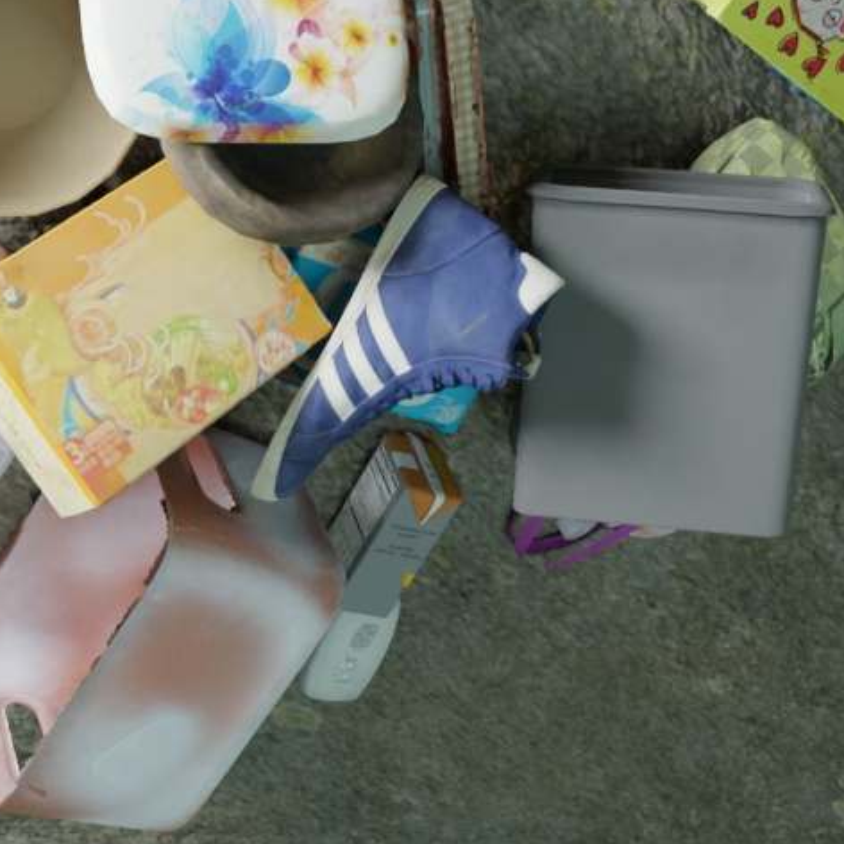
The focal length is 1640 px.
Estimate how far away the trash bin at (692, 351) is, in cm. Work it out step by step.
Edges: (671, 169), (671, 531)
Physical span across the view ≈ 23.7 cm
Span in the image = 531 − 169 = 362 px
Distance from the camera = focal length × physical span ÷ span in the image = 1640 × 23.7 ÷ 362 = 107.4 cm
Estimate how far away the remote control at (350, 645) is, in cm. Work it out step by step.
Edges: (397, 600), (335, 702)
Physical span across the view ≈ 9.4 cm
Span in the image = √((397 − 335)² + (702 − 600)²) = 119 px
Distance from the camera = focal length × physical span ÷ span in the image = 1640 × 9.4 ÷ 119 = 129.5 cm
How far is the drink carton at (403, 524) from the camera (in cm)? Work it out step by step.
Edges: (441, 448), (342, 611)
Physical span across the view ≈ 14.1 cm
Span in the image = √((441 − 342)² + (611 − 448)²) = 191 px
Distance from the camera = focal length × physical span ÷ span in the image = 1640 × 14.1 ÷ 191 = 121.1 cm
